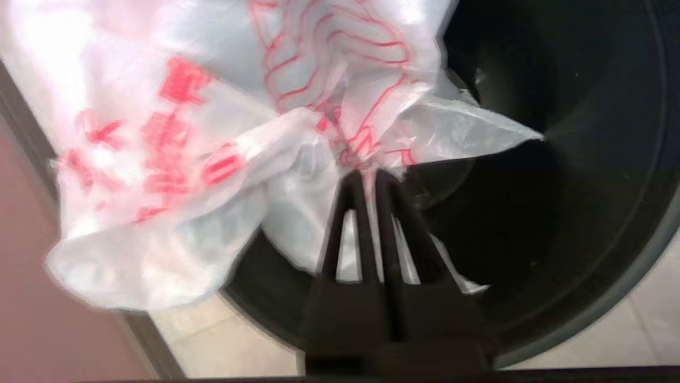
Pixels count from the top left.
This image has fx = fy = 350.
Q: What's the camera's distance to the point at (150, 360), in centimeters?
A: 50.6 centimeters
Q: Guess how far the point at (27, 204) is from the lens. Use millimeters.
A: 445 millimeters
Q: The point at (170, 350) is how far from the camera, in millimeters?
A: 534 millimeters
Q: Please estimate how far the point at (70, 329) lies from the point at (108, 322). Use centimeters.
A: 4.7 centimeters
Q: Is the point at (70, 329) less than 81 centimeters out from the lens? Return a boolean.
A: True
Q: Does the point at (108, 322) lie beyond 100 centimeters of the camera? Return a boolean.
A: False
